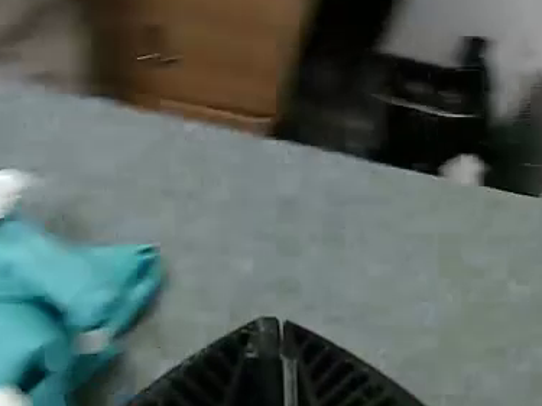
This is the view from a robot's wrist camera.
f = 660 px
**How far into the scene is the surface at [151, 185], counting from the camera (inches)? Reply in plain English.**
19.5 in.

**Is the surface at [340, 166] at less than 10 in from the camera? True or false?**
false

**Tell me the distance from the viewpoint to the surface at [259, 68]. (in inches) Reply in plain English.**
53.0 in from the camera.

